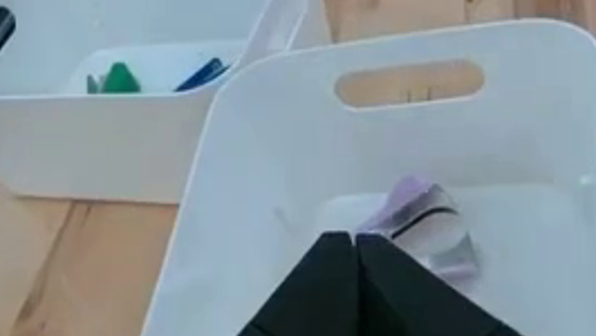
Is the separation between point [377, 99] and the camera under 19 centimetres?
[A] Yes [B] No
B

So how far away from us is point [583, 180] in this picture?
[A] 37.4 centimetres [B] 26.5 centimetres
B

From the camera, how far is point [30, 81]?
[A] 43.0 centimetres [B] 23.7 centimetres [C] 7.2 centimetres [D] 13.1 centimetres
A

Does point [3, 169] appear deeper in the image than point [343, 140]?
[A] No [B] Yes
B

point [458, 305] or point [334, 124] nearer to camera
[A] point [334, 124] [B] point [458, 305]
B

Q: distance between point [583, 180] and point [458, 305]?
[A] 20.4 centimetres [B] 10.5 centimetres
A

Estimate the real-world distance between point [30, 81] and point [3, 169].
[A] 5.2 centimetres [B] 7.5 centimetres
B

